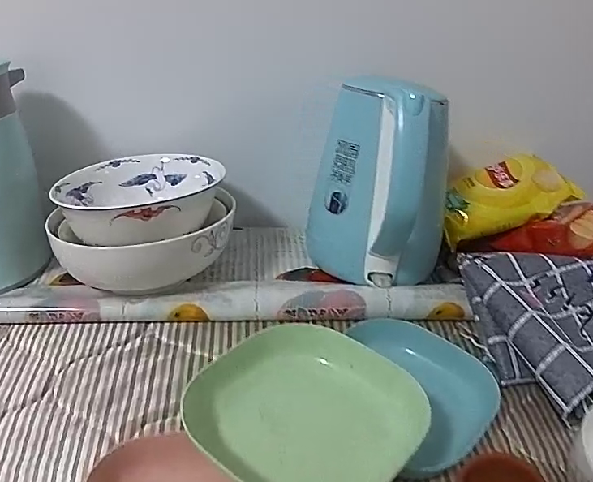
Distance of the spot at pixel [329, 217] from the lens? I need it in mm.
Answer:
498 mm
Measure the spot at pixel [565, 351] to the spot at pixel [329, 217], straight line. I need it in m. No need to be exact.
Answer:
0.26 m
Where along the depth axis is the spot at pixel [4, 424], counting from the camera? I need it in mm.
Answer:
330 mm
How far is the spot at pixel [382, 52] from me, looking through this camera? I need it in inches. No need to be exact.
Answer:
22 in
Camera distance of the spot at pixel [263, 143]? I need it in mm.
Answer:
590 mm
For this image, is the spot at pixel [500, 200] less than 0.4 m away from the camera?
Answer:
no
